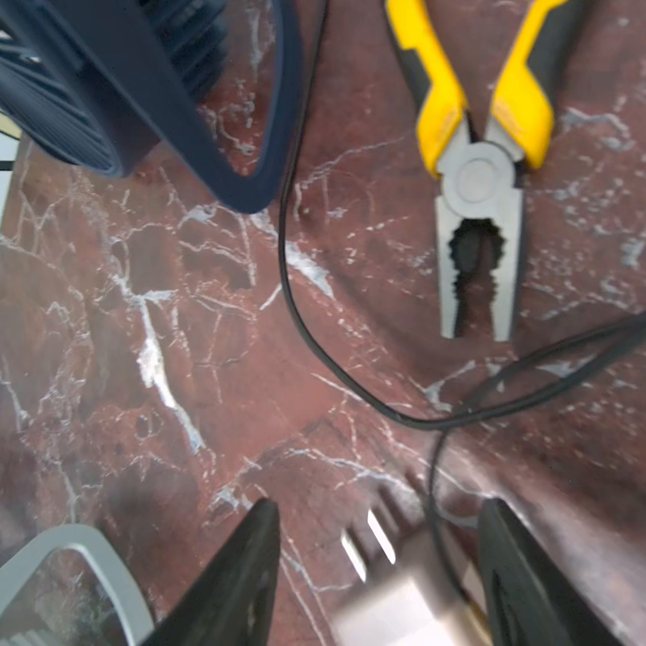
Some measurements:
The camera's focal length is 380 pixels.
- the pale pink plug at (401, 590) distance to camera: 5 inches
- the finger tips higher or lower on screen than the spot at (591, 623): higher
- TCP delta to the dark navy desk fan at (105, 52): left: 3 inches, up: 4 inches, forward: 2 inches
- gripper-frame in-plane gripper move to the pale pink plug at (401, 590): right: 0 inches, down: 2 inches
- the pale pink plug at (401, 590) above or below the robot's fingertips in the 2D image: below
